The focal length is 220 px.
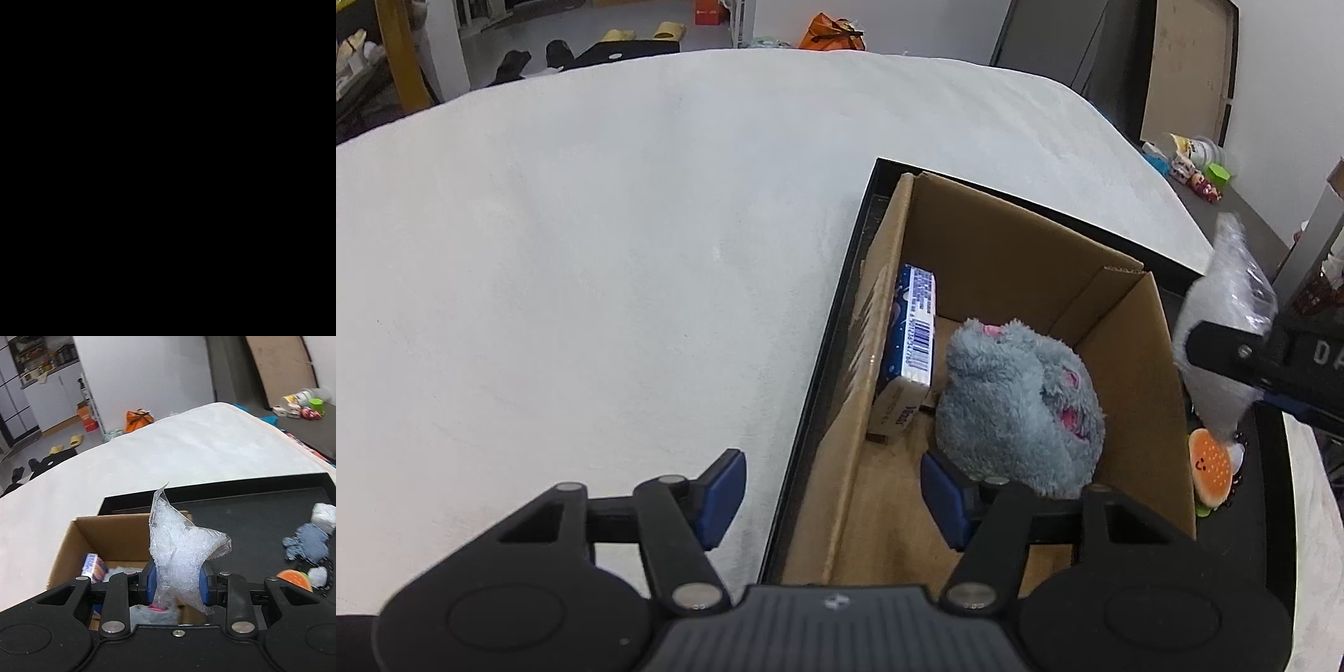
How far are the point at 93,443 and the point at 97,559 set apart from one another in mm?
1541

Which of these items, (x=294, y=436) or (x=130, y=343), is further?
(x=130, y=343)

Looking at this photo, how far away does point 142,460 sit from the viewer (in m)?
0.485

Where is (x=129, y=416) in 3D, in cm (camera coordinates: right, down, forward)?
(-23.7, -53.0, 125.8)

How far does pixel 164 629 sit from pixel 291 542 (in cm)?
24.9

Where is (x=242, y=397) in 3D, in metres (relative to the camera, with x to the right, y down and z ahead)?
(0.241, -0.357, 0.645)

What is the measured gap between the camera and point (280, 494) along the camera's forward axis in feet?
1.033

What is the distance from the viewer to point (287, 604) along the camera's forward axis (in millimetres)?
61

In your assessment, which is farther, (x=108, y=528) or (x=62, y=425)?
(x=62, y=425)

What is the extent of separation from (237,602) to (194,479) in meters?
0.338

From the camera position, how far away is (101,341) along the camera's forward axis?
101.1cm

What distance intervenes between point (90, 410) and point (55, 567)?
184.8 centimetres

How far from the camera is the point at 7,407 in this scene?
2073 millimetres

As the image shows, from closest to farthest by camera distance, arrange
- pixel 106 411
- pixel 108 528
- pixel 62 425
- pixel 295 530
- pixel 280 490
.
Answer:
pixel 108 528
pixel 295 530
pixel 280 490
pixel 106 411
pixel 62 425

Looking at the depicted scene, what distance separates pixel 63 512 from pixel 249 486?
0.360m

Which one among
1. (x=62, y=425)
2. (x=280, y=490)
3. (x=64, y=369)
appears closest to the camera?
(x=280, y=490)

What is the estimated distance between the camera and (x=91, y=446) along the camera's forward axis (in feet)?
5.201

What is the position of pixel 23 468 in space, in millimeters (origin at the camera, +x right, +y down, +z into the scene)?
(-1310, -327, 1672)

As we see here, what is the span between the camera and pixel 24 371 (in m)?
1.850

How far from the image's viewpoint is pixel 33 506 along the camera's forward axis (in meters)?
0.472

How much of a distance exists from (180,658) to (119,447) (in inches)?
22.37

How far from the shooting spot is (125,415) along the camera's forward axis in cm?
134.5

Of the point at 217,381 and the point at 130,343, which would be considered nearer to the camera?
the point at 130,343
